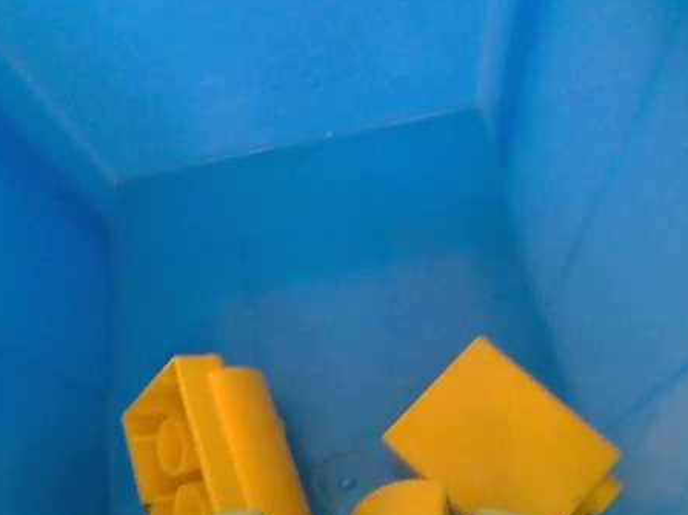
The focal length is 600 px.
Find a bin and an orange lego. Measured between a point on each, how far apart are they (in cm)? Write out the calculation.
Bin: at (327, 165), depth ≈ 19.4 cm
Orange lego: at (488, 434), depth ≈ 12.7 cm
Offset across the image ≈ 8.3 cm
Depth offset = 19.4 - 12.7 = 6.7 cm
Distance = √(offset across the image² + depth offset²) = √(8.3² + 6.7²) = 10.7 cm
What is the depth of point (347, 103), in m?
0.184
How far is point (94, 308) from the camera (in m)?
0.173
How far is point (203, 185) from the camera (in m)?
0.196
